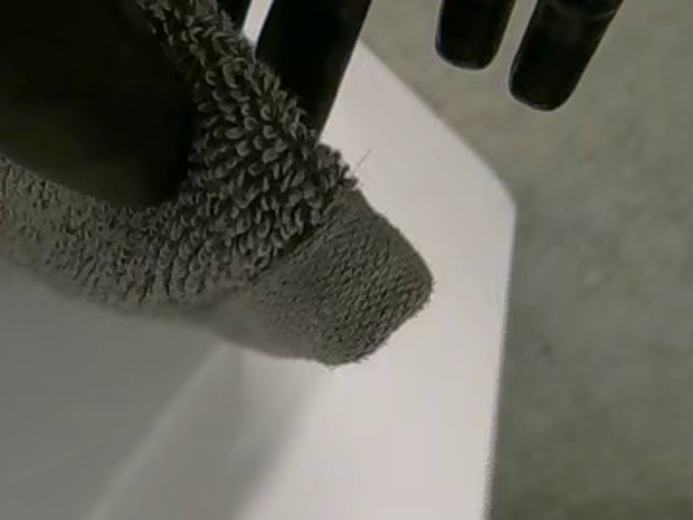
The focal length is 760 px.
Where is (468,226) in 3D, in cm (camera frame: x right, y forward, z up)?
(8.9, 58.3, 2.5)

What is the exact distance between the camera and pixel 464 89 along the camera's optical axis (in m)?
0.674

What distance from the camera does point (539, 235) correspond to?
2.328 ft

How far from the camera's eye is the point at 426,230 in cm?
52.4

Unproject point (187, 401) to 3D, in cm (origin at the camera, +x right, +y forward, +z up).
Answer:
(-5.8, 27.4, -5.2)

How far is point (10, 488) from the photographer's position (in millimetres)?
205

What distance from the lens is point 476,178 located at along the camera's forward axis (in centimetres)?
65.5

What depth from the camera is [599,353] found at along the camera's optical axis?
2.453ft

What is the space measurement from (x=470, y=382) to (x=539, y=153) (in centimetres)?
30.1

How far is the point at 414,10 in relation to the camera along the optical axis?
0.657 m

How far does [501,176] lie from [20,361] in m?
0.534

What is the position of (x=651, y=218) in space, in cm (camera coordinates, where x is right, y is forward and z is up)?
(25.7, 68.3, 3.5)

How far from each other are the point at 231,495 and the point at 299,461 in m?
0.041

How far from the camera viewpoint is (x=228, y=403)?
0.288 meters

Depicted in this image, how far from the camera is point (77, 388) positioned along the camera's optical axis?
240mm
